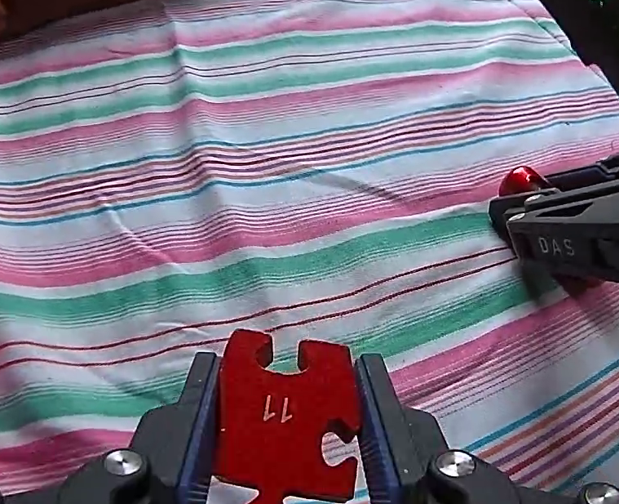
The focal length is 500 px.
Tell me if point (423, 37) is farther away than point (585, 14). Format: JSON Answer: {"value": true}
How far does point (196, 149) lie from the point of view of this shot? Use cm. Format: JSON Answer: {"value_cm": 25}
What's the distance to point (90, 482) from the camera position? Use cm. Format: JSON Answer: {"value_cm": 7}
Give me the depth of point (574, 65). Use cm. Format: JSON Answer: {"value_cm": 36}
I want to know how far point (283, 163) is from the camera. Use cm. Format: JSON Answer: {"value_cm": 25}
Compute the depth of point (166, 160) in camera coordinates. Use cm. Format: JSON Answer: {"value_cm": 24}
